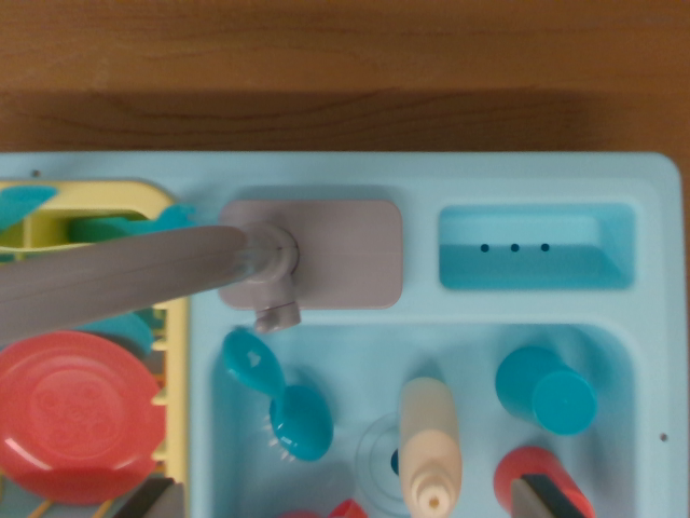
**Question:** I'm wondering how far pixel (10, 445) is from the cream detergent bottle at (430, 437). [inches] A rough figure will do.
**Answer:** Close to 9 inches.

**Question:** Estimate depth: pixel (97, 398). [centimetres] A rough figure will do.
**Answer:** The depth is 35 centimetres.

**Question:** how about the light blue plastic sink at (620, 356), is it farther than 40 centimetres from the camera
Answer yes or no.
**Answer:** no

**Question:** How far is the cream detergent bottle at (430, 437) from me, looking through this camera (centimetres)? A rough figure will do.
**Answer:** About 29 centimetres from the camera.

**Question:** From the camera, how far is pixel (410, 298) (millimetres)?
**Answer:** 308 millimetres or so.

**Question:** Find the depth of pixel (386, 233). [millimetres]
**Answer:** Pixel (386, 233) sits about 294 millimetres away.

